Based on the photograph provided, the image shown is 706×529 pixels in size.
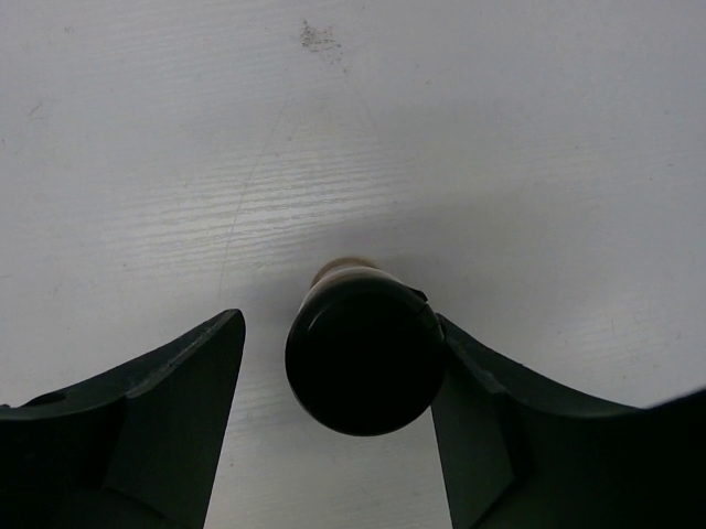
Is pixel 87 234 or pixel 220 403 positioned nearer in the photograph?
pixel 220 403

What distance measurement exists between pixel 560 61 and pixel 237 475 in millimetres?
256

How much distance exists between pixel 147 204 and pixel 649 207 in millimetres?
244

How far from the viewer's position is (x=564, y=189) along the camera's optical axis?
0.686ft

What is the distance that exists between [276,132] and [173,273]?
3.23 inches

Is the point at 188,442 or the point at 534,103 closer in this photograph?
the point at 188,442

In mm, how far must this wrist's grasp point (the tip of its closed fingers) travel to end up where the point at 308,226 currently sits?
69

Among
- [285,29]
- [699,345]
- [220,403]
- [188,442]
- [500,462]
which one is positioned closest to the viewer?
[500,462]

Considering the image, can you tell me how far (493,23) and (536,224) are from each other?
0.320 feet

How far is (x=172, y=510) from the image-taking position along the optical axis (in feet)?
0.30

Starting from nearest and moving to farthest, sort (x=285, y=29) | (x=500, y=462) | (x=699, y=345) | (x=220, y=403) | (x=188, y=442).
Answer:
(x=500, y=462) < (x=188, y=442) < (x=220, y=403) < (x=285, y=29) < (x=699, y=345)

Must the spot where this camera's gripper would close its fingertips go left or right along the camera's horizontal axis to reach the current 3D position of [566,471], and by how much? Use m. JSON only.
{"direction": "right", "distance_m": 0.034}

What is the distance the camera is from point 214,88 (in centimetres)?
19.8

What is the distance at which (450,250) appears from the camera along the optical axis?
209 millimetres

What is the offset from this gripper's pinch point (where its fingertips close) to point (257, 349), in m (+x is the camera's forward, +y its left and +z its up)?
(0.058, 0.038, -0.021)

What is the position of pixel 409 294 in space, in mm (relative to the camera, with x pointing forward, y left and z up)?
(105, -15, -6)

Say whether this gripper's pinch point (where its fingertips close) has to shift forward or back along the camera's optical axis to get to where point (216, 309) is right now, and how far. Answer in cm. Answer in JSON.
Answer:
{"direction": "forward", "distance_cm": 5.6}

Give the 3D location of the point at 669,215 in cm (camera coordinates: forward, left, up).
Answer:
(21.3, -16.0, 2.8)

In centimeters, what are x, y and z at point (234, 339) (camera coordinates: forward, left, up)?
(14.0, 3.7, -2.2)

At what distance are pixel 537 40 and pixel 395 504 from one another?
238mm

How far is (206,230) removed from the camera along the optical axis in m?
0.20

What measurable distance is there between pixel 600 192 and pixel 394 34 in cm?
12.6

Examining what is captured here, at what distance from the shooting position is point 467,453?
93 mm

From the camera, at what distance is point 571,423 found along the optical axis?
0.05 meters

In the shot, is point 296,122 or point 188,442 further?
point 296,122

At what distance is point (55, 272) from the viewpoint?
0.658 feet

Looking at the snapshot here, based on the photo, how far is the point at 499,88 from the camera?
0.670ft
